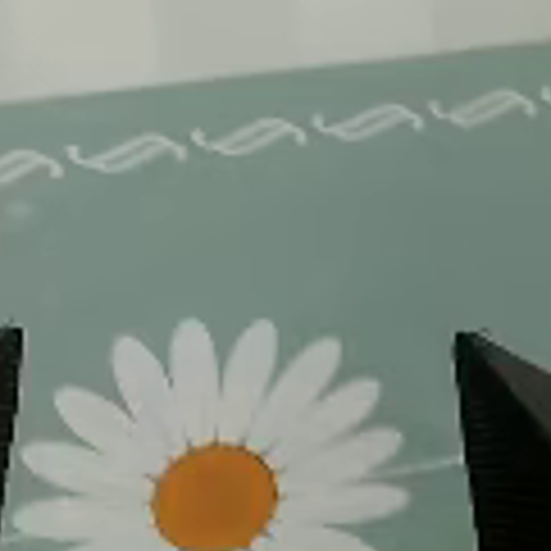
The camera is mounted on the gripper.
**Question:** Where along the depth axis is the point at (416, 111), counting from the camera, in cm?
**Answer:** It's roughly 32.0 cm from the lens.

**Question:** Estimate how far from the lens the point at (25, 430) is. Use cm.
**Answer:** Around 32.1 cm.

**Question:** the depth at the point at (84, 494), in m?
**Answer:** Around 0.330 m.

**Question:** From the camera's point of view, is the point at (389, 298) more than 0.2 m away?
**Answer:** yes

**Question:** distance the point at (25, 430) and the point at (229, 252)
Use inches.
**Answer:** They're about 3.1 in apart.

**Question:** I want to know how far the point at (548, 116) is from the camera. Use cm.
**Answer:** That's 32.8 cm.

